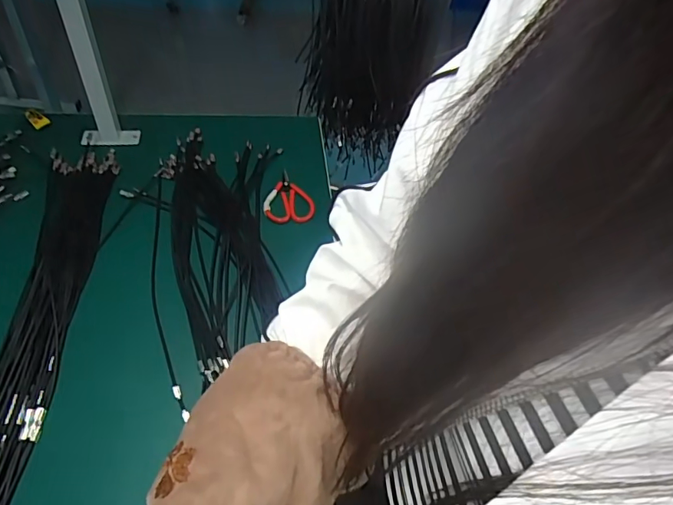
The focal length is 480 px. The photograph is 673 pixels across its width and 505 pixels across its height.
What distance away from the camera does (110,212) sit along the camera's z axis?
73.3cm

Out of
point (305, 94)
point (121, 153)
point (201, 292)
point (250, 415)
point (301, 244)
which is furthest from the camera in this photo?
point (305, 94)

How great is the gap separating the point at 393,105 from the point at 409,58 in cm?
10.2

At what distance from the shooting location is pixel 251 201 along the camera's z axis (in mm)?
766

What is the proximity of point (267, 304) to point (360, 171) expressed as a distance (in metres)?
0.652

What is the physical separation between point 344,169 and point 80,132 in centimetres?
59.3

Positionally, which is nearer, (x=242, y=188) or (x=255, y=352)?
(x=255, y=352)

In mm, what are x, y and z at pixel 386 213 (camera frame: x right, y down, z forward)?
(30, -24, 292)

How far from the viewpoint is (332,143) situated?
45.87 inches

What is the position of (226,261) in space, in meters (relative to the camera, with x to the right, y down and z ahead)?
(-0.162, 0.013, 0.693)

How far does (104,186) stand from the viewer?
0.750 metres

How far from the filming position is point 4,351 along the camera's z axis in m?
0.556

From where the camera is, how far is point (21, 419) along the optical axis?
1.679ft

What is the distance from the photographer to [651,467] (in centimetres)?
12.9

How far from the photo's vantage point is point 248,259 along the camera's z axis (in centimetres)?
70.6

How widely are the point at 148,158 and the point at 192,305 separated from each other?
35.9cm

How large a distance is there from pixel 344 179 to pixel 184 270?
0.651 m

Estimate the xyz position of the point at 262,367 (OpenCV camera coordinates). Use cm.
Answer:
(-4.7, 7.2, 29.9)

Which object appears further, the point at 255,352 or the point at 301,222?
the point at 301,222

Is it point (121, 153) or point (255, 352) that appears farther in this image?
point (121, 153)

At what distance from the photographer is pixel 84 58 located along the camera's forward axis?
0.738 meters

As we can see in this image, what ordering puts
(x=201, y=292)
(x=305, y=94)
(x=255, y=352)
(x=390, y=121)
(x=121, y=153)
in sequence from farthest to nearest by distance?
(x=305, y=94), (x=390, y=121), (x=121, y=153), (x=201, y=292), (x=255, y=352)

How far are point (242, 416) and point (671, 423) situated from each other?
0.721 feet
